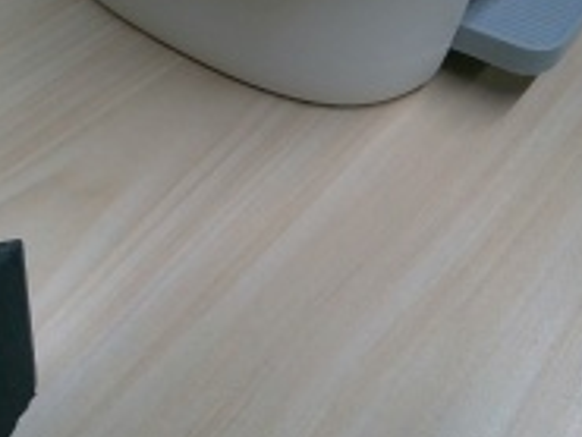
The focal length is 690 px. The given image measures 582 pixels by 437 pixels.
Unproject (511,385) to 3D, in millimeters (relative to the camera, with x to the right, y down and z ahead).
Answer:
(59, 45, 187)

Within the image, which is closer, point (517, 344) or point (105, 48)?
point (517, 344)

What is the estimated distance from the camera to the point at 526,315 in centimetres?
20.1

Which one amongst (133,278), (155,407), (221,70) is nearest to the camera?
(155,407)

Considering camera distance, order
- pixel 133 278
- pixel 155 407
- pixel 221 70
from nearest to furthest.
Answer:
pixel 155 407
pixel 133 278
pixel 221 70

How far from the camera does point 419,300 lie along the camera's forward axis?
0.656ft

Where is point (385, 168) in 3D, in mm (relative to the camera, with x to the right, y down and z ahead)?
(31, -17, 228)

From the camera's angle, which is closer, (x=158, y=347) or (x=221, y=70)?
(x=158, y=347)

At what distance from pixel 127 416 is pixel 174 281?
0.135 ft

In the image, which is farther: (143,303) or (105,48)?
(105,48)

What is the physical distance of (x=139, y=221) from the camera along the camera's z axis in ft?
0.67

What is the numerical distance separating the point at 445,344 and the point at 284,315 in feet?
0.15

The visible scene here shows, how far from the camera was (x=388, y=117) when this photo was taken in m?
0.24

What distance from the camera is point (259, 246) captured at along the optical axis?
0.672ft

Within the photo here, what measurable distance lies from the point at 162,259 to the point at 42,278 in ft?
0.11

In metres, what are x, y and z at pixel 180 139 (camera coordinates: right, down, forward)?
(-0.037, -0.026, 0.226)

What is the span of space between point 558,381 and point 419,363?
38 mm

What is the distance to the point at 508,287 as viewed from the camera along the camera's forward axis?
0.21 meters

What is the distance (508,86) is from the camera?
25.7cm

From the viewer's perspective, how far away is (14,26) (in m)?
0.25

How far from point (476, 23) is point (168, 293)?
13.5 cm

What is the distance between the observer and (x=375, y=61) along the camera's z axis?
0.729 feet
